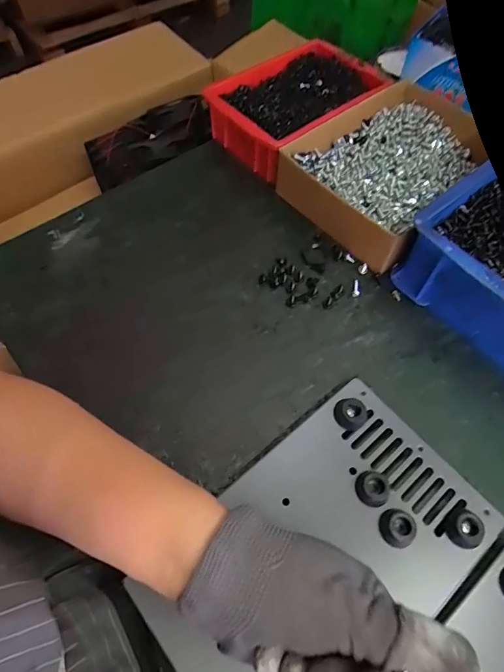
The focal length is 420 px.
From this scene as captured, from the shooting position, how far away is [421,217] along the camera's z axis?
0.353 m

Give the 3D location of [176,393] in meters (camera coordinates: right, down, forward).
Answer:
(-0.064, 0.049, 0.354)

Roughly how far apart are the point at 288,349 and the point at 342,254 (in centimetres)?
12.4

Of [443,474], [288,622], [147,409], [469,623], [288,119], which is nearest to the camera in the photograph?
[288,622]

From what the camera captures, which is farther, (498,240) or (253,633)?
(498,240)

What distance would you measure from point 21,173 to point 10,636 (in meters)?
0.721

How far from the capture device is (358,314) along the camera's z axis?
0.400 m

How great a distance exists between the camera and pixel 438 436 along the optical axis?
0.345 meters

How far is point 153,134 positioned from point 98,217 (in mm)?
354

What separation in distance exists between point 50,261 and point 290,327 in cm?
25.2

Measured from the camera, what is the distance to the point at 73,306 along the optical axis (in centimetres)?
39.8

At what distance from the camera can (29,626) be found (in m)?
0.201

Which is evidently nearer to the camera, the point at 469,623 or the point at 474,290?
the point at 469,623

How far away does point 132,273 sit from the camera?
413mm

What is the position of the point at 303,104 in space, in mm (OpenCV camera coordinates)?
(60, -267, 481)

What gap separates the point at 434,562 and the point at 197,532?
0.592 feet

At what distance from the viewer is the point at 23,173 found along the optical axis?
71.4 cm

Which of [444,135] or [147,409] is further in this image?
[444,135]

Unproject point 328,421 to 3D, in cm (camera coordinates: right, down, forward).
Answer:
(6.0, 6.8, 33.1)

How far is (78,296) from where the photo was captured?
40.3 cm

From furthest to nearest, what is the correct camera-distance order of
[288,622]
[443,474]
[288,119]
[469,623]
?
1. [288,119]
2. [443,474]
3. [469,623]
4. [288,622]

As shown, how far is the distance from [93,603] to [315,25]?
1.058m

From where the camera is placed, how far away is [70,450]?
0.254 m
